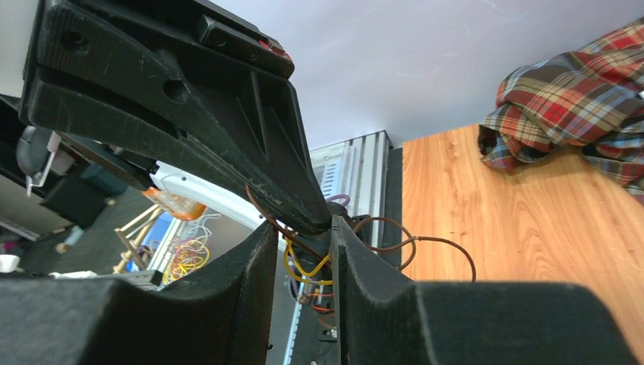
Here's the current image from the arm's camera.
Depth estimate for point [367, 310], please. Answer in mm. It's roughly 44 mm from the lens.
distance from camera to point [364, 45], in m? About 0.55 m from the camera.
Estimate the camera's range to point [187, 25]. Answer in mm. Estimated at 141 mm.
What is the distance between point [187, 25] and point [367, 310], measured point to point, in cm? About 14 cm.
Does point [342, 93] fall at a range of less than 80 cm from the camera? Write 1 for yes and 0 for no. 1
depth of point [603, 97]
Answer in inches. 15 in, roughly.
